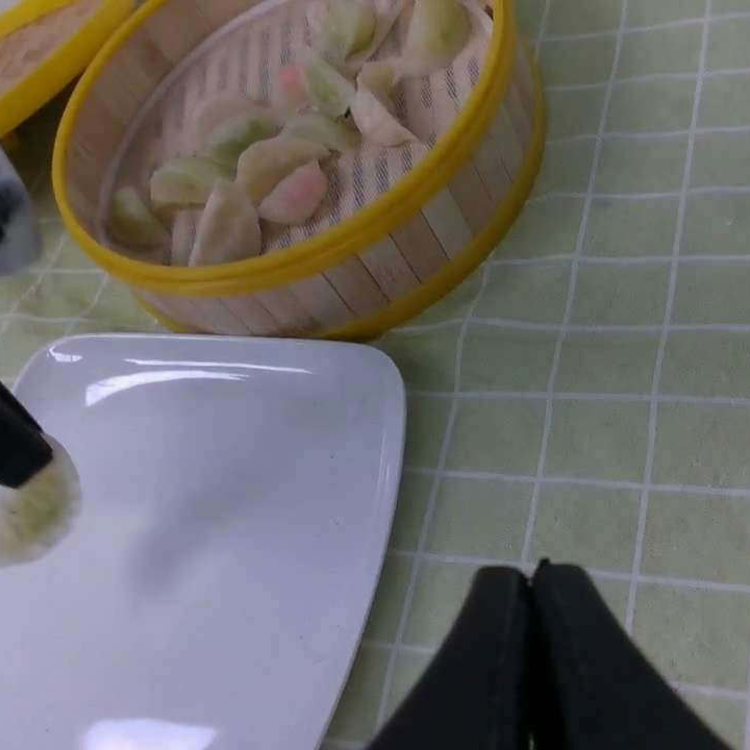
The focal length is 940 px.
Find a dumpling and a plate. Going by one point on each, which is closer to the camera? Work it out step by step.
Dumpling: pixel (226, 243), depth ≈ 48.7 cm
Plate: pixel (167, 639), depth ≈ 43.1 cm
Comparison: 43.1 < 48.7
Closer: plate
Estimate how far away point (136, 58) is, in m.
0.57
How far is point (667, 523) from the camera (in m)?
0.39
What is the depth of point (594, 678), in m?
0.09
